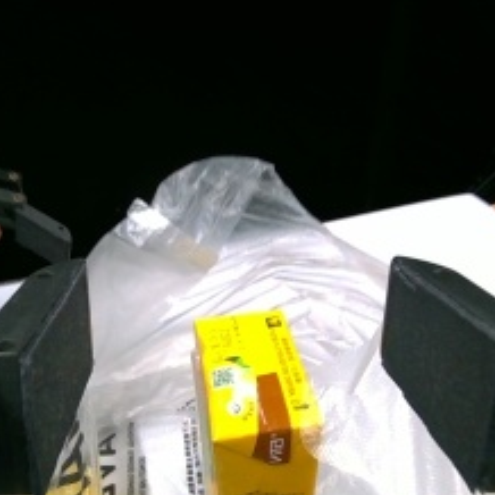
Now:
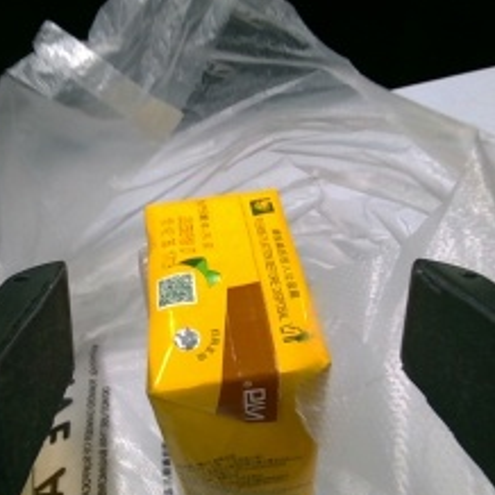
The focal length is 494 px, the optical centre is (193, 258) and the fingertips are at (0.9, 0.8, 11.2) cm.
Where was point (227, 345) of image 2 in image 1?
[259, 411]
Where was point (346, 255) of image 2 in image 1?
[327, 352]
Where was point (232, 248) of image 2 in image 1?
[257, 350]
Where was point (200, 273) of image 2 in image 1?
[238, 366]
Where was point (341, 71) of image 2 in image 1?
[322, 232]
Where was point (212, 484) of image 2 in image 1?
out of view
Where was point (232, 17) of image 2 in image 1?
[253, 196]
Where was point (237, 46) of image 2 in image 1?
[253, 210]
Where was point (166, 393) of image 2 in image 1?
[223, 441]
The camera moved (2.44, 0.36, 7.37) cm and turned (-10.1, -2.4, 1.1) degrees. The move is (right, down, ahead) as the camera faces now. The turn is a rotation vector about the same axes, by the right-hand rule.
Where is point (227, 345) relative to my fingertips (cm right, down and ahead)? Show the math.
In image 1: (259, 411)
Lens distortion: small
With the camera's turn undone = (259, 411) rotated by (10.1, 2.4, -1.1) degrees = (279, 319)
Shift in x = 279 - 227 = 52 px
Pixels from centre = 279 - 193 = 86 px
Depth = (focal length · move right - pixels from centre · move ahead) / shift = (494 · 2.44 - 86 · 7.37) / 52 = (1205.36 - 633.82) / 52 = 571.54 / 52 = 11.0 cm
Right of the camera = (x - centre x) · depth / focal length = (227 - 193) · 11.0 / 494 = 0.8 cm
Down from the camera = (y - centre y) · depth / focal length = (345 - 258) · 11.0 / 494 = 1.9 cm
From the fingertips = (right, down, depth) - fingertips = (0.8, 1.9, 11.0) - (0.9, 0.8, 11.2) = (-0.1, 1.1, -0.2) cm
If I closed now, would that point be between the fingertips? maybe
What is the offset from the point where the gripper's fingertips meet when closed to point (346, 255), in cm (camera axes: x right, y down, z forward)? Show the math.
In image 1: (327, 352)
Lens distortion: small
With the camera's turn undone = (327, 352) rotated by (10.1, 2.4, -1.1) degrees = (348, 262)
Shift in y = 262 - 255 = 7 px, too small to triangulate
Depth ≈ 24.2 cm
Right of the camera = (x - centre x) · depth / focal length = (346 - 193) · 24.2 / 494 = 7.5 cm
Down from the camera = (y - centre y) · depth / focal length = (255 - 258) · 24.2 / 494 = -0.1 cm
From the fingertips = (right, down, depth) - fingertips = (7.5, -0.1, 24.2) - (0.9, 0.8, 11.2) = (6.6, -0.9, 13.0) cm
If I closed now, would that point be between the fingertips? no
